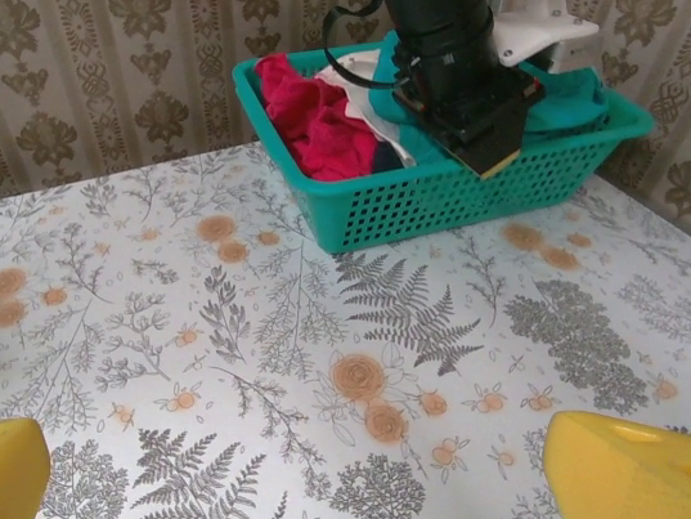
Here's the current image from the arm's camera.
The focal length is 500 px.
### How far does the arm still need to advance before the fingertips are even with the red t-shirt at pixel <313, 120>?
approximately 39.2 cm

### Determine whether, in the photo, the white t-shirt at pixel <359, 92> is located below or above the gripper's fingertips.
above

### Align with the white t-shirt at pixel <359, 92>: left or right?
right

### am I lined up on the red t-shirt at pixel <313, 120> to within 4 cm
yes

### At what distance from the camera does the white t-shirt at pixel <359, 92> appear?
approximately 46.0 cm

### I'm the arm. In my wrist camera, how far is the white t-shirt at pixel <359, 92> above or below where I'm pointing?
up 0.7 cm

